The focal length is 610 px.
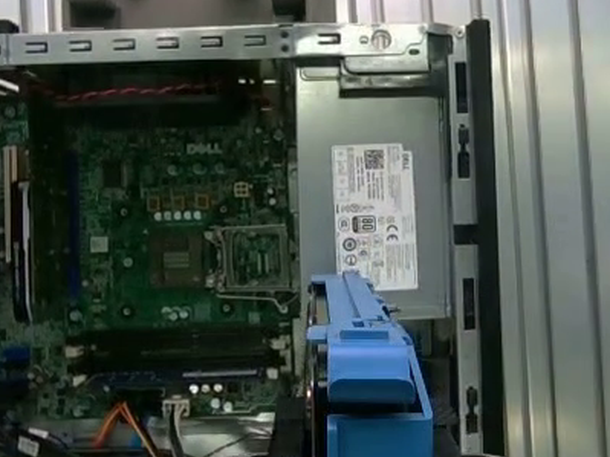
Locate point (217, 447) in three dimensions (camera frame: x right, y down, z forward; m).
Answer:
(-0.064, 0.161, 0.460)

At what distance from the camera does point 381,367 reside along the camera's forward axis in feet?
0.414

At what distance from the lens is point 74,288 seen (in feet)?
1.499

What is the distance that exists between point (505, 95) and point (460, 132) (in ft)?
0.644

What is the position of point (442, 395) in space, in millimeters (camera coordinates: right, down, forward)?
(73, 88, 323)

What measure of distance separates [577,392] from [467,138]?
28.6 cm

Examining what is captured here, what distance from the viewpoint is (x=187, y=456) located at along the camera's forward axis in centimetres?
43.0

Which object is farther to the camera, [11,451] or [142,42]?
[11,451]

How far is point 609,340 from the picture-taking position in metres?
0.486

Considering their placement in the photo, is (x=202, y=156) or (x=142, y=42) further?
(x=202, y=156)

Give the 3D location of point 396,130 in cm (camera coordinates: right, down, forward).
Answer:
(4.9, -5.2, 32.0)

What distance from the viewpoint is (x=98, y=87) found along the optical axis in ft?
1.046

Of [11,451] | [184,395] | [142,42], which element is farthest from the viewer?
[184,395]

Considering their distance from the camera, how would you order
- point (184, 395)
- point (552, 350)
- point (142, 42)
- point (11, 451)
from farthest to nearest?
point (552, 350), point (184, 395), point (11, 451), point (142, 42)

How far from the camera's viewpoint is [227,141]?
18.06 inches

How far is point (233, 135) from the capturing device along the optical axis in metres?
0.459

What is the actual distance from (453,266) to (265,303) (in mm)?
184

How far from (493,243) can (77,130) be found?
12.51 inches

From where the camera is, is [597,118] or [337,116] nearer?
[337,116]

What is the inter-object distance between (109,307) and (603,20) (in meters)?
0.453

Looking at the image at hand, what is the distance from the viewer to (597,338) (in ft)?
1.596

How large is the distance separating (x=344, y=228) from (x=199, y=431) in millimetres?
226

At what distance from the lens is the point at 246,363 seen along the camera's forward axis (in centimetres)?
45.7
